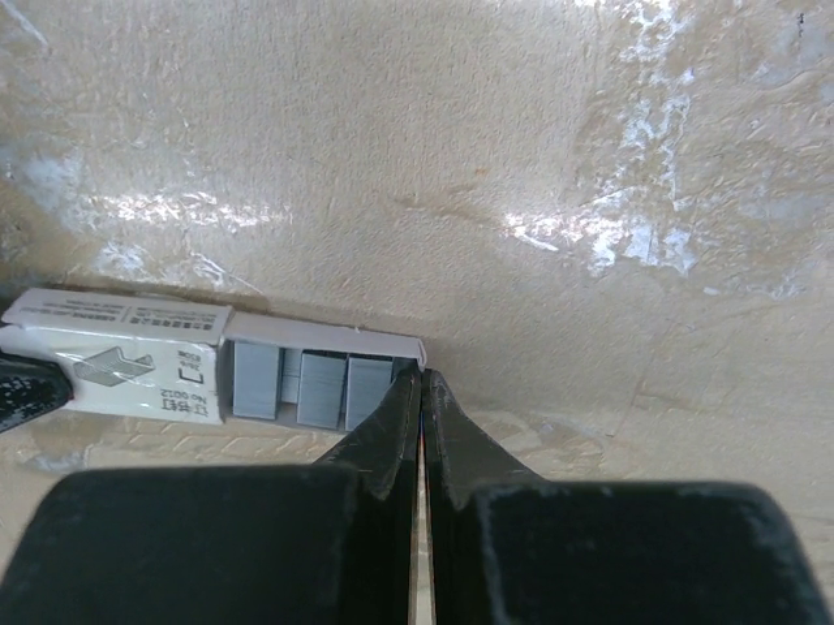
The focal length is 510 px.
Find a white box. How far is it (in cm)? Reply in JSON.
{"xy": [137, 357], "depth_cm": 13.6}
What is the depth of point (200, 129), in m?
0.125
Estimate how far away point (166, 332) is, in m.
0.135
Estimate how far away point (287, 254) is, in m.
0.140
